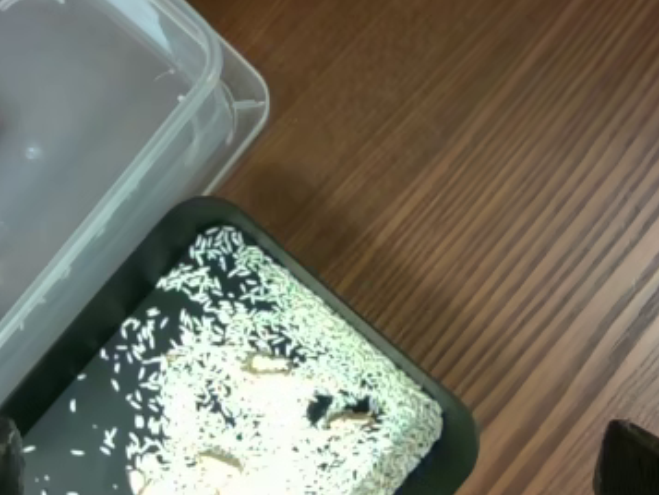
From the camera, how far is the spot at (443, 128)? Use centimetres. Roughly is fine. about 33cm
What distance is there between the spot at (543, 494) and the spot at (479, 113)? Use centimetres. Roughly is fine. about 20cm
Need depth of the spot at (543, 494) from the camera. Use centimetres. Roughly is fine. about 32cm
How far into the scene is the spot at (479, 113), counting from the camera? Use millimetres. about 326mm
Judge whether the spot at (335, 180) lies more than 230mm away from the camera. yes
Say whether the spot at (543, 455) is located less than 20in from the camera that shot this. yes
